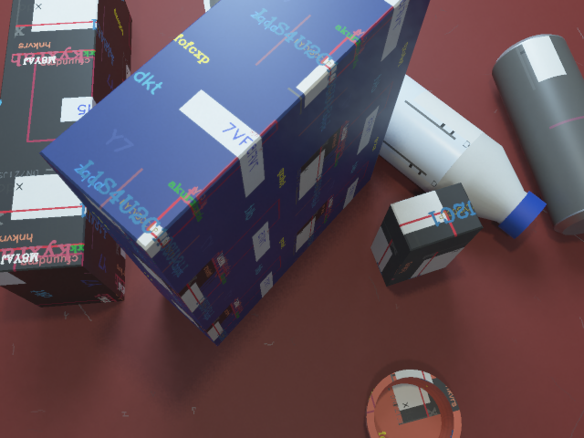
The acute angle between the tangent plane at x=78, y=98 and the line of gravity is 90°.
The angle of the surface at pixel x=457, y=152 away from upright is 72°.
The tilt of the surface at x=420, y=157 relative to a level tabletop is 54°.
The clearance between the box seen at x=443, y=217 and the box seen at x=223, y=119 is 3.2cm.
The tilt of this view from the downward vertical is 21°.
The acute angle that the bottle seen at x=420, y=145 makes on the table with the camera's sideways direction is 43°.
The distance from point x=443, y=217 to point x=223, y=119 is 16.2cm.
